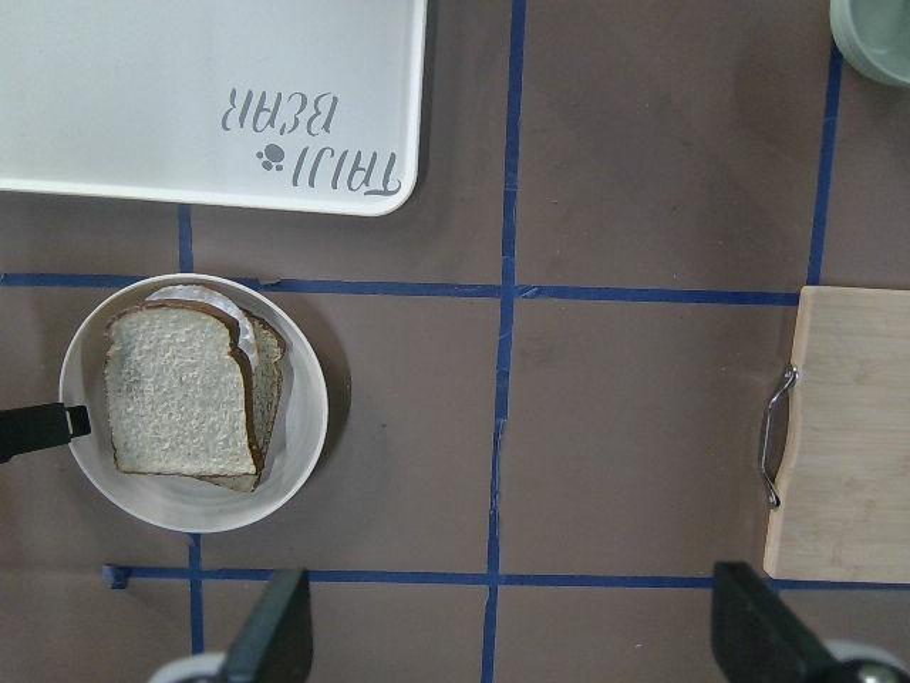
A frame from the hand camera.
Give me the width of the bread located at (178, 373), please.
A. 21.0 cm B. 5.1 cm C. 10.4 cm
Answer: C
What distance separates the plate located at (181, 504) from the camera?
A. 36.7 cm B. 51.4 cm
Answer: B
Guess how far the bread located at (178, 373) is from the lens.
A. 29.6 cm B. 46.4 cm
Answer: B
